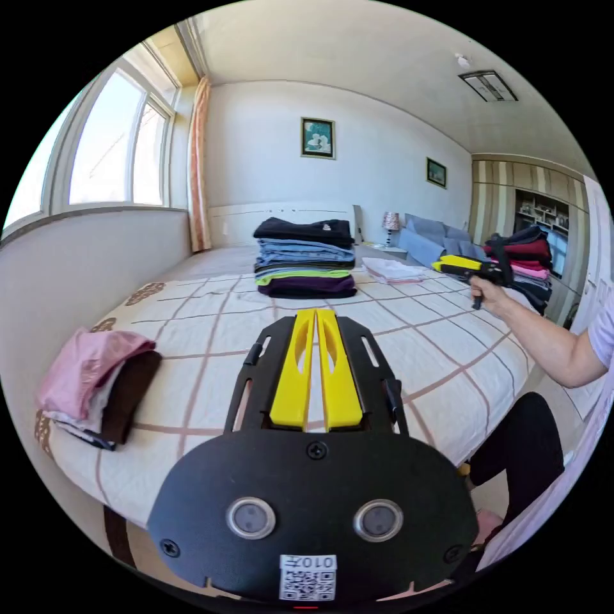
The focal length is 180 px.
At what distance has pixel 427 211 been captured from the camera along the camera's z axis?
2313 mm

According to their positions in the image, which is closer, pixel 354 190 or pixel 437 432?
pixel 437 432

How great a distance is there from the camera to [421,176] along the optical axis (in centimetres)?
201.9

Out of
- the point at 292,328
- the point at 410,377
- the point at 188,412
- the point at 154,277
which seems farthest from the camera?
the point at 154,277

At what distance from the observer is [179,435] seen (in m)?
0.187

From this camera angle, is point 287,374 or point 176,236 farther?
point 176,236

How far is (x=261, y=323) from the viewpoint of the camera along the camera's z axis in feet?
1.584

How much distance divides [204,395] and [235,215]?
2.151m

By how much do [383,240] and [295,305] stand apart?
93.20 inches

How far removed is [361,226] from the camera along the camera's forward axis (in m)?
2.248

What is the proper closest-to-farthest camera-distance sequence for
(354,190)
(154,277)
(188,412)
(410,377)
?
(188,412)
(410,377)
(154,277)
(354,190)

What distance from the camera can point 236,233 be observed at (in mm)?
1921

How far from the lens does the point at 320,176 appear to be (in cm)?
185.1

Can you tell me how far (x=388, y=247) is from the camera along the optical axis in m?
2.269

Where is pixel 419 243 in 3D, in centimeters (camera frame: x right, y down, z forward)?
(137.7, -86.9, 191.7)

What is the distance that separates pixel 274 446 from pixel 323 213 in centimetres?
236.7

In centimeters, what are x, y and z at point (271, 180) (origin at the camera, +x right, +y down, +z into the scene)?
(-45.8, -157.0, 176.3)

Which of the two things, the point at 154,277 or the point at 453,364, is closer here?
the point at 453,364

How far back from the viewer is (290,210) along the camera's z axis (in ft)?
6.426

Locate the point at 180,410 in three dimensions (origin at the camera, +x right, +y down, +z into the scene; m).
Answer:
(-0.218, 0.165, 0.228)

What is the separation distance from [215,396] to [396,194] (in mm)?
2992

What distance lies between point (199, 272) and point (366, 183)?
2302 mm

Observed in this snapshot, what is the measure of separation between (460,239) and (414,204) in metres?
1.132
